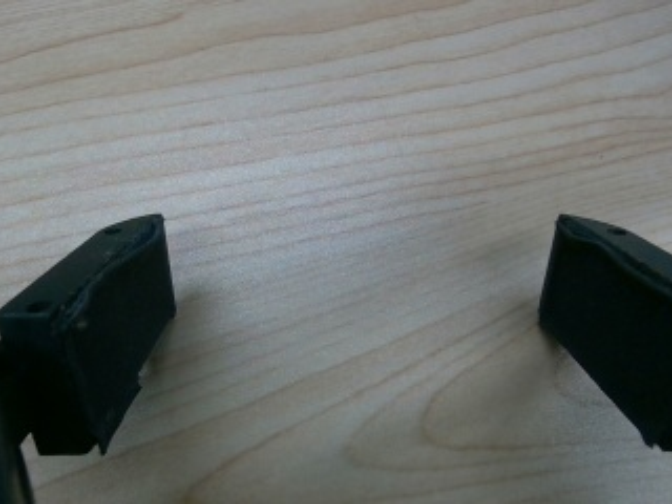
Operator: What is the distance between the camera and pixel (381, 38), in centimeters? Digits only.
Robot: 13.6
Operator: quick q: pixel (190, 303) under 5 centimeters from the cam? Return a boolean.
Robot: false
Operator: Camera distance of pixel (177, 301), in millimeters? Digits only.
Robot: 101
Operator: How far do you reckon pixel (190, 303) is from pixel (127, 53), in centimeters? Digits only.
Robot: 8.0
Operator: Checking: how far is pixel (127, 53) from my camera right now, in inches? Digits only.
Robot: 5.1
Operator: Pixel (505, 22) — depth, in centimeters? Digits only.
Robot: 14.1
